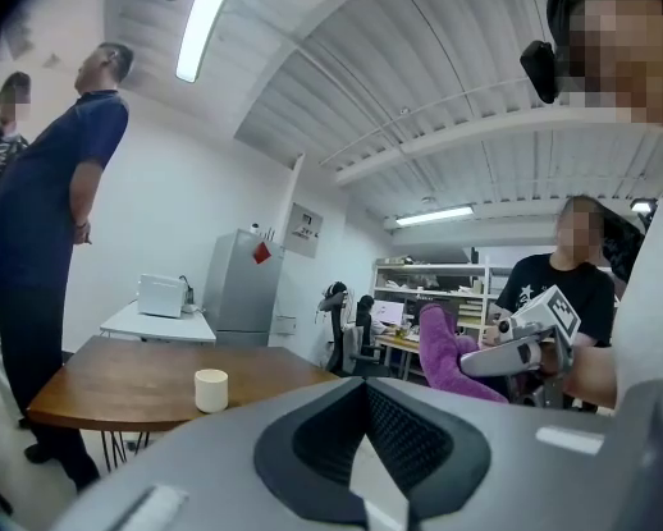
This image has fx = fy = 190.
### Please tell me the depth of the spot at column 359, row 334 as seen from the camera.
1.73 m.

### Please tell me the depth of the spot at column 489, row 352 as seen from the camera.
0.14 m.

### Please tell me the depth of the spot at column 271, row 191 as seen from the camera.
2.55 m.

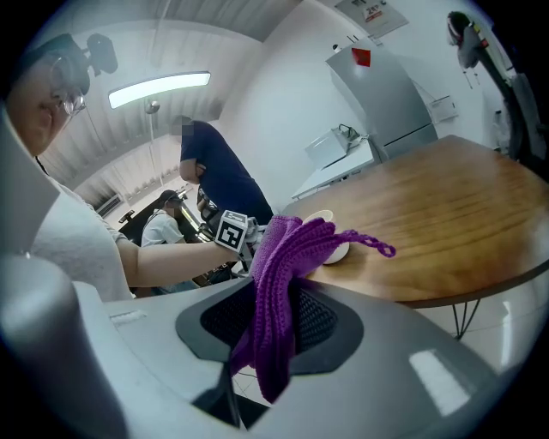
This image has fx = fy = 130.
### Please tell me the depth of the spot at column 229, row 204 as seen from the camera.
0.85 m.

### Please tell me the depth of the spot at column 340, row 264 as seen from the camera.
0.25 m.

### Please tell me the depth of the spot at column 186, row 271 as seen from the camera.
0.26 m.

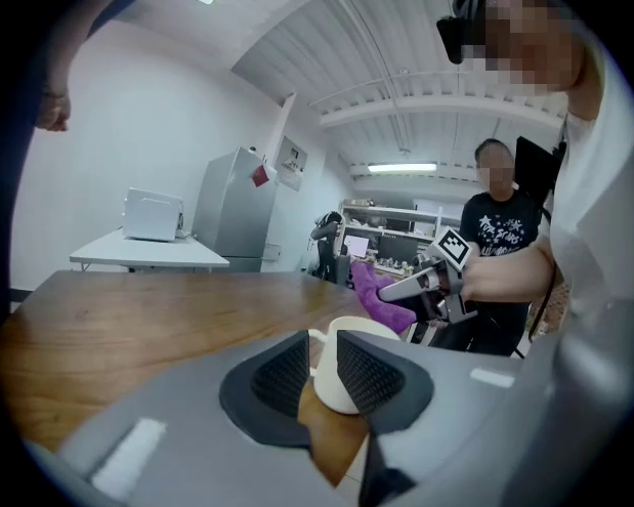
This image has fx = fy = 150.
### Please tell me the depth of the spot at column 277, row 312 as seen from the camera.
0.37 m.

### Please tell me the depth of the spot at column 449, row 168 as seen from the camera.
2.47 m.

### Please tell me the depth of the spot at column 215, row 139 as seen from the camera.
1.30 m.

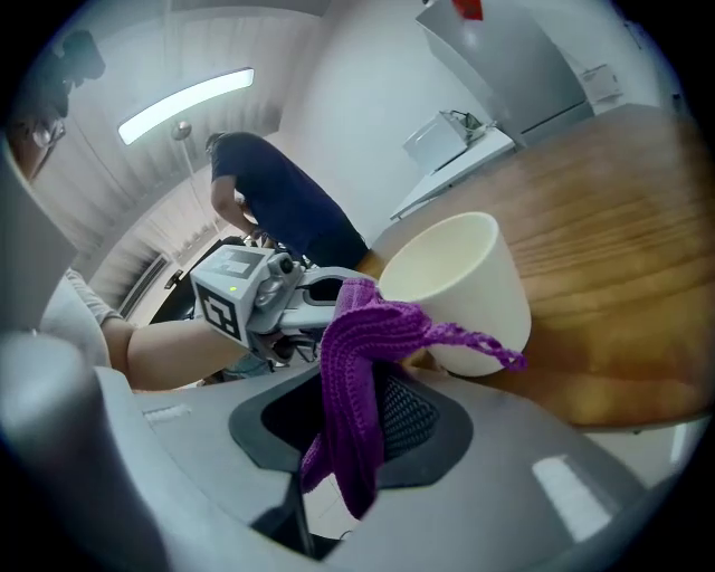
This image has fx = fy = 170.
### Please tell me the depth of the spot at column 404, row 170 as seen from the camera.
1.67 m.

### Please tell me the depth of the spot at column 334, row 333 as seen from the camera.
0.08 m.

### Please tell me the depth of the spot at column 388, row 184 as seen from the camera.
1.90 m.

